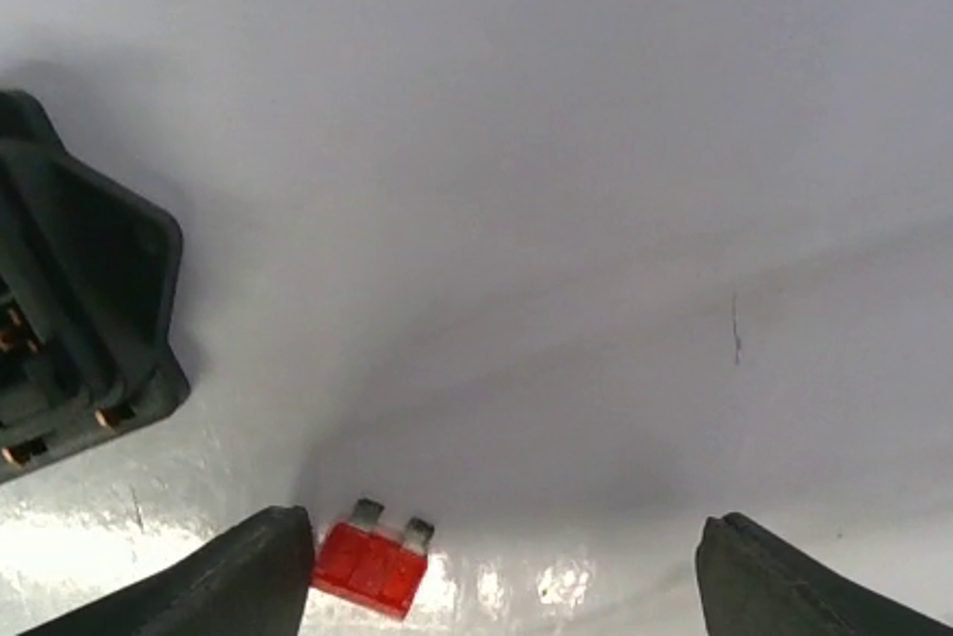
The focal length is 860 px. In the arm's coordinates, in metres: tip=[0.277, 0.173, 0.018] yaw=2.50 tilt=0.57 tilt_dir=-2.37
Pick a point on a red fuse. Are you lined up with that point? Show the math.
Red fuse: pixel (372, 567)
Where the gripper would land: (486, 515)
Gap right in the picture: about -0.021 m
Gap up in the picture: about -0.007 m
Picture right, in the arm's axes = (cos(yaw), sin(yaw)) = (cos(2.50), sin(2.50)) = (-0.801, 0.598)
Picture up, in the arm's axes = (-sin(yaw), cos(yaw)) = (-0.598, -0.801)
Move = gap right * picture right + gap up * picture up = -0.021 * (-0.801, 0.598) + (-0.007) * (-0.598, -0.801) = (0.021, -0.007) m
New position = tip + move = (0.277, 0.173) + (0.021, -0.007) = (0.298, 0.166) m
Length of the move = sqrt(0.021^2 + (-0.007)^2) = 0.022 m
Lined up (within 0.02 m)? 0.022 >= 0.02, so no
